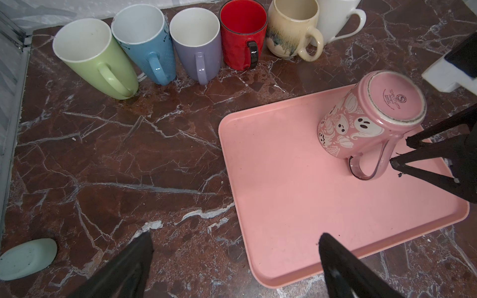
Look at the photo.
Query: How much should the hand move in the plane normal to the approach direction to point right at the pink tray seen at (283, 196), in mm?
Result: Right by 78 mm, down by 107 mm.
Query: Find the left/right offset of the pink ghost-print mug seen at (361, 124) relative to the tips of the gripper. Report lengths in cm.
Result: Right by 16.6 cm.
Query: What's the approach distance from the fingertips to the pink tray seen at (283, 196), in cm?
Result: 15.5 cm.
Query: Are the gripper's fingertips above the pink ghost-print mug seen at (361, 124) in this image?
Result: No.
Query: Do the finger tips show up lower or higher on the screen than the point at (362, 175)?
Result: Lower.
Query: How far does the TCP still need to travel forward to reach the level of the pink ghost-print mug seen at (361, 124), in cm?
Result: 15.0 cm.
